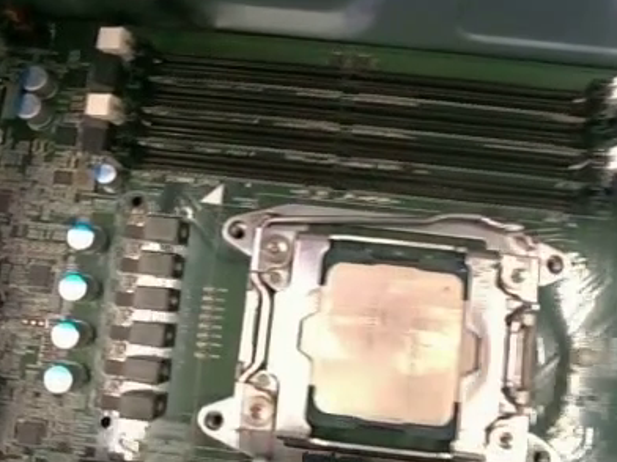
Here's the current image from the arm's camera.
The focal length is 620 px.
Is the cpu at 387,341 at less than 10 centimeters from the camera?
no
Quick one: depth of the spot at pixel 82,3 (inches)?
Somewhere near 7.7 inches.
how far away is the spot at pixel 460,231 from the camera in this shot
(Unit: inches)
The depth is 7.3 inches.
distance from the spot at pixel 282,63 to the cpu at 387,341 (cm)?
Estimated: 9.0 centimeters.
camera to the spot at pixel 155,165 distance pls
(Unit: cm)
Somewhere near 19.1 centimeters.
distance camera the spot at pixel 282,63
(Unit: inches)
Approximately 7.6 inches.
